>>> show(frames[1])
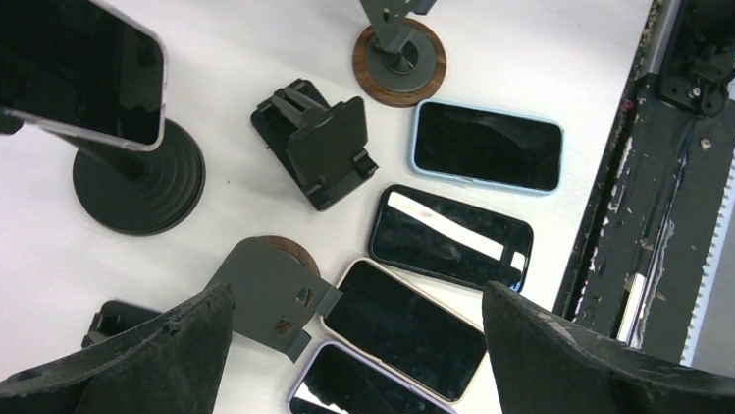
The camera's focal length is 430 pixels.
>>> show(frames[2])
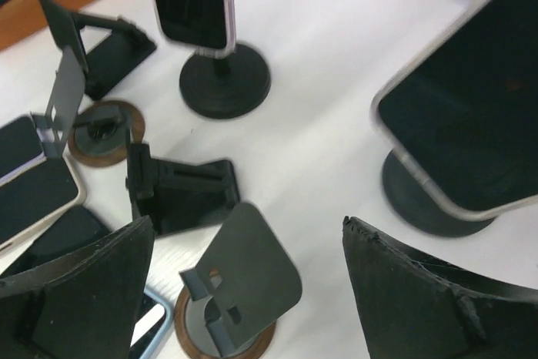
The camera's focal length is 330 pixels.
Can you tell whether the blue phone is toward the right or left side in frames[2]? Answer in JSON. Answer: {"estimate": "left"}
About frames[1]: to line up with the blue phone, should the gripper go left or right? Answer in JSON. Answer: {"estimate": "right"}
